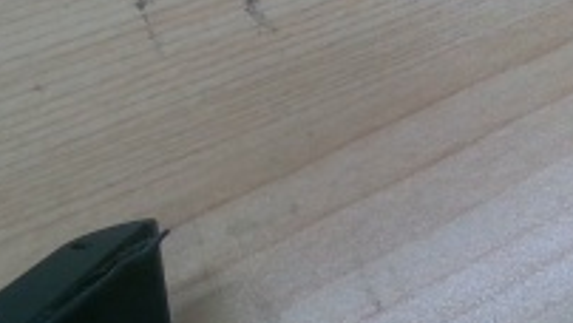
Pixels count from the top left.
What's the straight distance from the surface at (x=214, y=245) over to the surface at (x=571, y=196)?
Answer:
about 6.3 cm
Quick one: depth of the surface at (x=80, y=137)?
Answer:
about 12.6 cm
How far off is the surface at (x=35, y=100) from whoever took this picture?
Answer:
about 13.2 cm
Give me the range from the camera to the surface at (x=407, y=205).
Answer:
about 10.6 cm
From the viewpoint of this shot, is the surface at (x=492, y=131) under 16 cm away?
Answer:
yes
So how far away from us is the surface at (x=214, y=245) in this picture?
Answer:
about 10.9 cm
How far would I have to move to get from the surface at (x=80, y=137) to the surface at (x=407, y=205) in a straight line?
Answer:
about 6.3 cm
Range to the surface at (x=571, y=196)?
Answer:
about 10.1 cm
